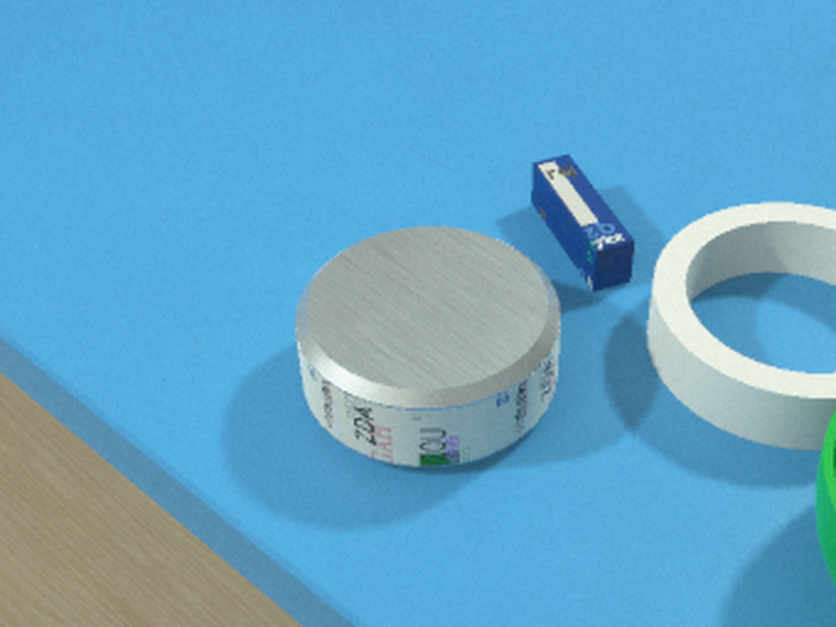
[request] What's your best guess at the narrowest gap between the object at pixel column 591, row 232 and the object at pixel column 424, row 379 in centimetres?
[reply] 3 cm
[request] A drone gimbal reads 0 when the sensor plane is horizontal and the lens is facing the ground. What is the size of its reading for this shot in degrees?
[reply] 47°
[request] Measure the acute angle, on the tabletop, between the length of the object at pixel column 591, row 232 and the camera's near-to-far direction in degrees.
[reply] 18°
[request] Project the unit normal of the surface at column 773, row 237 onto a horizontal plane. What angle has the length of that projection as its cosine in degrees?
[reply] 0°
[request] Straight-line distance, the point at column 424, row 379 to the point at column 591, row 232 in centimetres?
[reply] 10 cm
